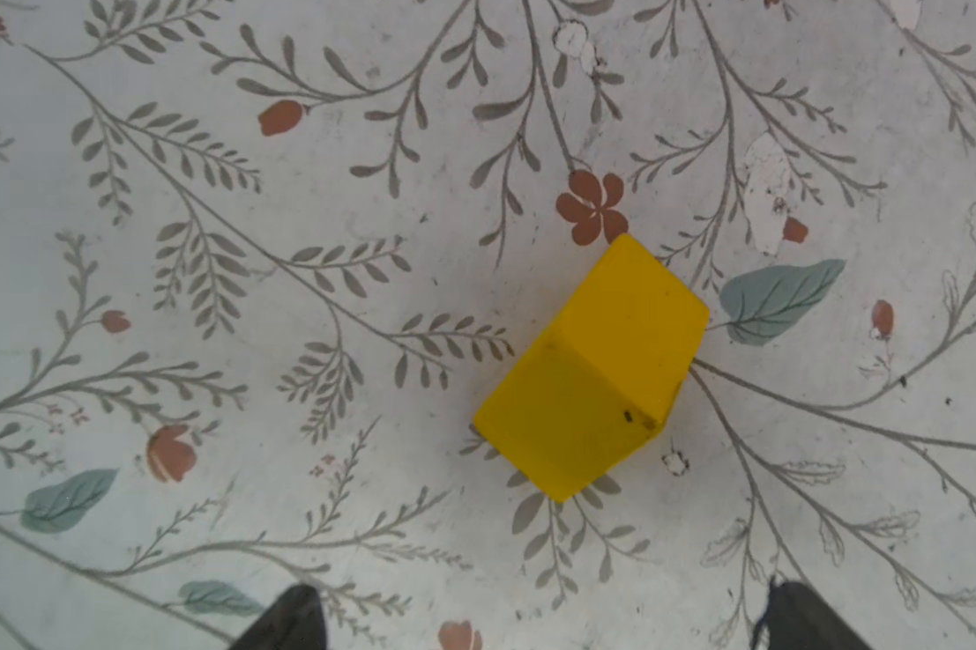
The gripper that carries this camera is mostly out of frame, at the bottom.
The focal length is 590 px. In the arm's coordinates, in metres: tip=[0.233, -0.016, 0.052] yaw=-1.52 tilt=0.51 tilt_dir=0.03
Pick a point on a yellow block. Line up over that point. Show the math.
Yellow block: pixel (595, 365)
Going straight down, the gripper lands at: (546, 513)
Error right in the picture: about 0.009 m
Error up in the picture: about 0.037 m
Picture right, in the arm's axes = (cos(yaw), sin(yaw)) = (cos(-1.52), sin(-1.52)) = (0.051, -0.999)
Picture up, in the arm's axes = (-sin(yaw), cos(yaw)) = (0.999, 0.051)
Move = error right * picture right + error up * picture up = 0.009 * (0.051, -0.999) + 0.037 * (0.999, 0.051) = (0.037, -0.007) m
New position = tip + move = (0.233, -0.016) + (0.037, -0.007) = (0.270, -0.023) m
Distance to move = sqrt(0.037^2 + (-0.007)^2) = 0.038 m
Lined up before the move (within 0.02 m)? 0.038 >= 0.02, so no
